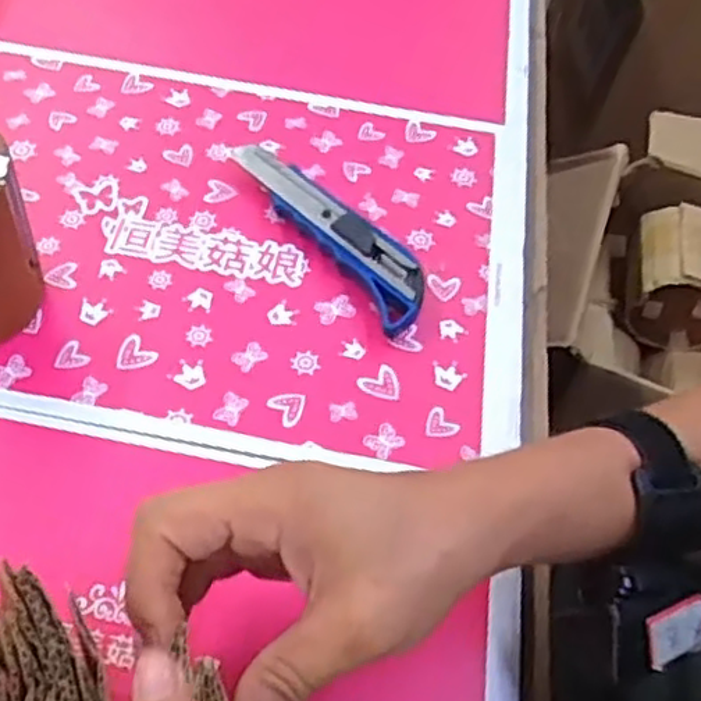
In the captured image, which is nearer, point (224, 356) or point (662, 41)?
point (224, 356)

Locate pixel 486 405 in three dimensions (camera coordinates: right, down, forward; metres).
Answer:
(0.072, 0.029, 0.462)

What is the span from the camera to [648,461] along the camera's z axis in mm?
347

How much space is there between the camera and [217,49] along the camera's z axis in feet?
3.182

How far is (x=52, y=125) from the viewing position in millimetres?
537

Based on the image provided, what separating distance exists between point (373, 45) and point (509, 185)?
1.694ft

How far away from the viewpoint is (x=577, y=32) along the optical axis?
1.266 meters

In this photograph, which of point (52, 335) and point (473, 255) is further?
point (473, 255)

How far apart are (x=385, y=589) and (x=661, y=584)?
0.131m

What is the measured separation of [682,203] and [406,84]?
0.421m

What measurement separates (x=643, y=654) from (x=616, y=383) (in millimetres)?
326

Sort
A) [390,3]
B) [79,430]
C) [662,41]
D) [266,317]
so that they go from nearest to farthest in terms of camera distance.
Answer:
[79,430] < [266,317] < [390,3] < [662,41]

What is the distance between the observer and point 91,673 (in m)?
0.263

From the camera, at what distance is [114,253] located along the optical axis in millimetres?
487

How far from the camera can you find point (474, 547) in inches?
11.97

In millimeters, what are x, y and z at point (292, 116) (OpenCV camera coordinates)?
(-39, -158, 564)

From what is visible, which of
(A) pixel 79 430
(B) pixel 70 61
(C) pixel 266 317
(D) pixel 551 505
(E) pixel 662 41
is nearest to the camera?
(D) pixel 551 505

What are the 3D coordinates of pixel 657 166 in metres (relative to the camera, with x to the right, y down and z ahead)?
(0.268, -0.162, 0.757)

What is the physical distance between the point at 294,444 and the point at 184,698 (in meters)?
0.197

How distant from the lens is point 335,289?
1.591ft

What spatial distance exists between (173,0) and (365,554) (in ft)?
2.635

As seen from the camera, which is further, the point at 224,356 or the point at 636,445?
the point at 224,356

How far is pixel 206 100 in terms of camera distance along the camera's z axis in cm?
56.3
